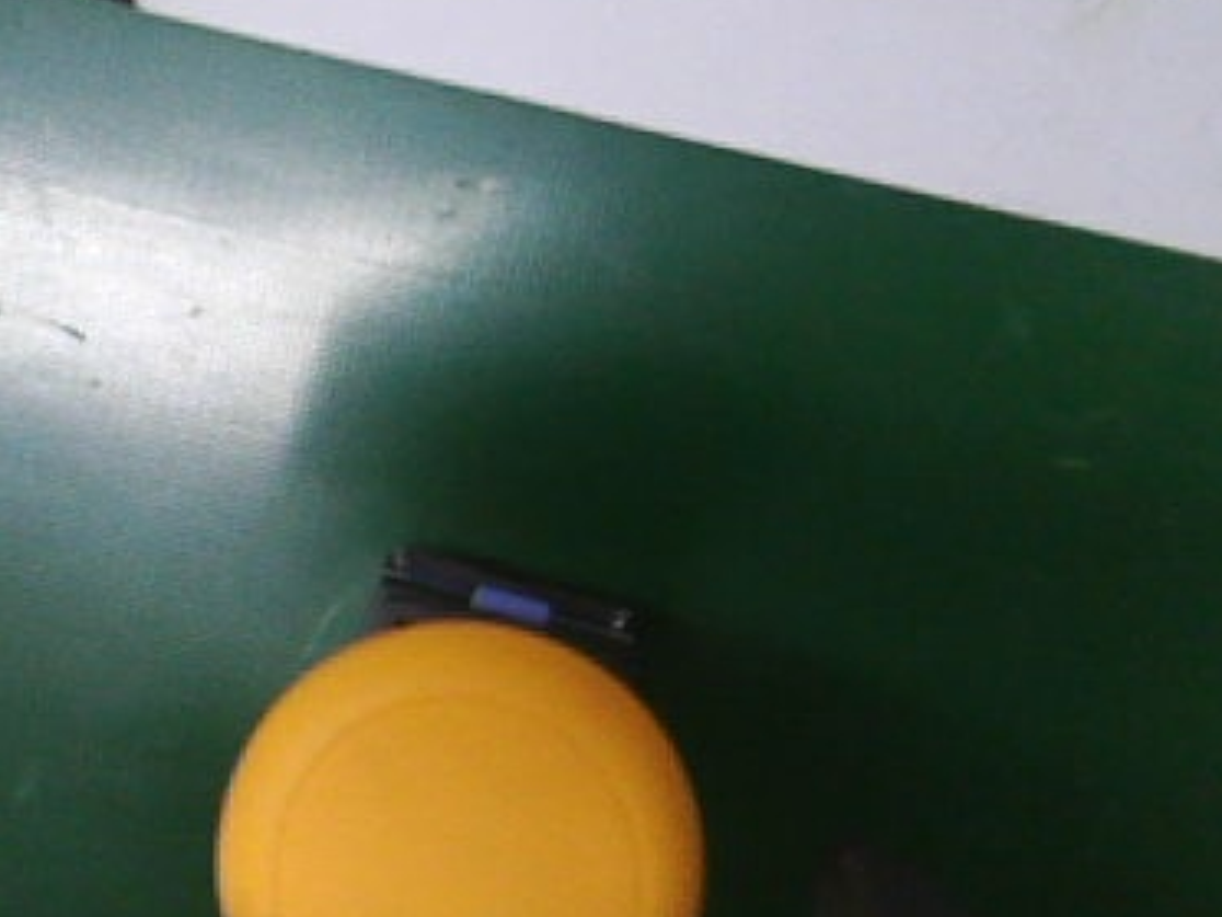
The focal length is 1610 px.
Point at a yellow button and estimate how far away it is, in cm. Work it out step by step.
Position in the image: (461, 852)
Endpoints: (218, 866), (701, 866)
Size in the image = 701 - 218 = 483 px
True size ≈ 3.9 cm
Distance from the camera = focal length × true size / size in the image = 1610 × 3.9 / 483 = 13.0 cm
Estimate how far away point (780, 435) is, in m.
0.195
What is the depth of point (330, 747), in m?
0.128
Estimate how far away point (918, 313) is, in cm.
19.4
